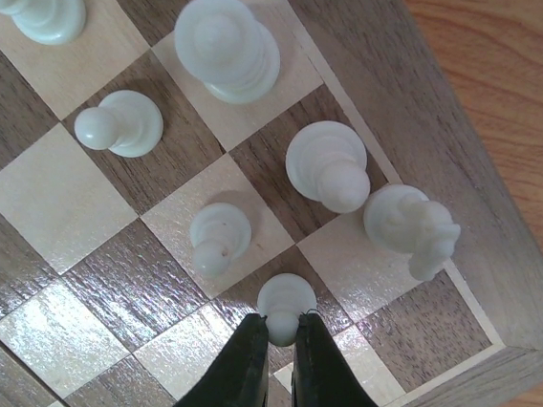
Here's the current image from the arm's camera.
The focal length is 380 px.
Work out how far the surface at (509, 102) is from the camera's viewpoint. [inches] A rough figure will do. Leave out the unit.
5
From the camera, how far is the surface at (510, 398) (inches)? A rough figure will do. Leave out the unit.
5
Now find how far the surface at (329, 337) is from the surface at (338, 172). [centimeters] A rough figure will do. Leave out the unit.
3
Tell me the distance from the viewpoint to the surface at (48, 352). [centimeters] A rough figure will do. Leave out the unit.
11
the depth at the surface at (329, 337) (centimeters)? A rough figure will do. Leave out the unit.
8
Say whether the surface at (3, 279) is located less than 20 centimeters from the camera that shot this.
yes
